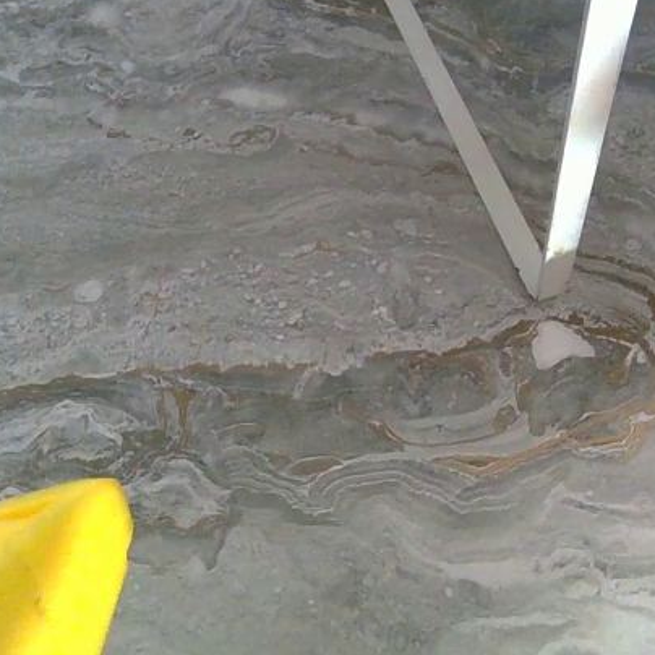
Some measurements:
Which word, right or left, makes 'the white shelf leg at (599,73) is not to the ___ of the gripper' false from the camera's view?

Right

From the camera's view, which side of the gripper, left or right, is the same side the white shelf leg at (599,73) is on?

Right

